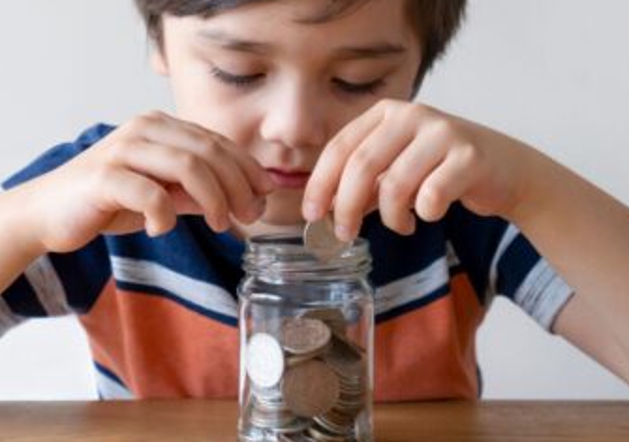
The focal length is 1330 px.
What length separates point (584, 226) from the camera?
0.99 metres

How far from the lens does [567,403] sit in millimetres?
1050

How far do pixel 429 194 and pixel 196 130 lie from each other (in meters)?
0.16

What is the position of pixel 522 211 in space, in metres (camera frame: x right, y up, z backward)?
(0.15, 0.01, -0.97)

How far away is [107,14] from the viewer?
1954 mm

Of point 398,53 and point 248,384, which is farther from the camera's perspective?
point 398,53

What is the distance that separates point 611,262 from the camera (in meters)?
1.00

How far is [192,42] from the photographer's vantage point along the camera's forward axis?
3.47 ft

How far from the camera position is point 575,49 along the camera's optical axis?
196 cm

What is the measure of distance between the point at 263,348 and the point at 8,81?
122cm

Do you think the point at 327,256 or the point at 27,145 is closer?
the point at 327,256

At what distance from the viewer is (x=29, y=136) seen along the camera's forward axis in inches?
77.8

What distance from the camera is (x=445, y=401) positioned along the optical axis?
3.43 ft

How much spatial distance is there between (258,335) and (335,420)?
0.07 metres

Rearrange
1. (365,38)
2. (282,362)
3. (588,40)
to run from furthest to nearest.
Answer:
(588,40) → (365,38) → (282,362)

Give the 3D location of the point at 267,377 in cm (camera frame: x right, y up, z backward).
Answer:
(-3, -10, -85)

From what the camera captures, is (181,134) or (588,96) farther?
(588,96)

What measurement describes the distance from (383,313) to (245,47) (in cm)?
33

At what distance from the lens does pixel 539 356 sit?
2.01 m

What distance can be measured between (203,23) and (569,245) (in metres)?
0.33

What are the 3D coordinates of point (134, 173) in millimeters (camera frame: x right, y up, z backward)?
(-121, 32, -895)

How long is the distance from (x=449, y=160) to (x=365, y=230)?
0.39 meters

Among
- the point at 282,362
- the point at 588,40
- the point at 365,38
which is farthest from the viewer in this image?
the point at 588,40
